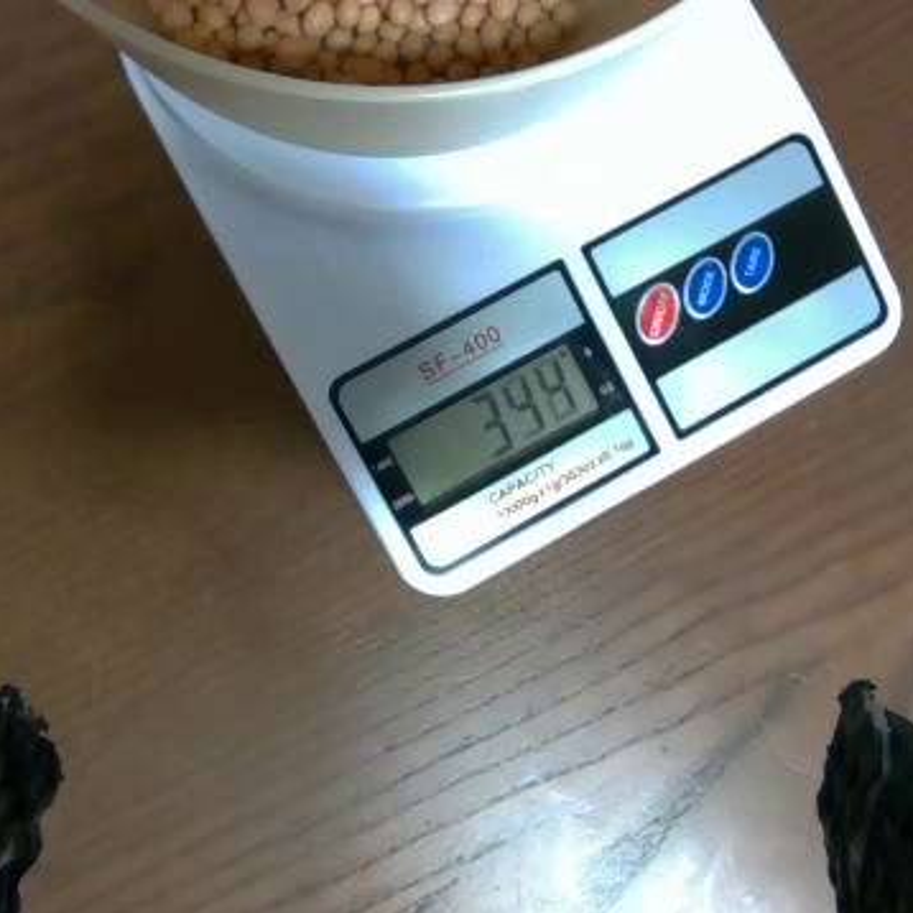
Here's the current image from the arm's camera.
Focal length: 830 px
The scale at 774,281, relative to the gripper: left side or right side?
right
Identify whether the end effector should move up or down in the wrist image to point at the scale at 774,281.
up
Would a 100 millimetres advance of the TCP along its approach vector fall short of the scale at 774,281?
yes
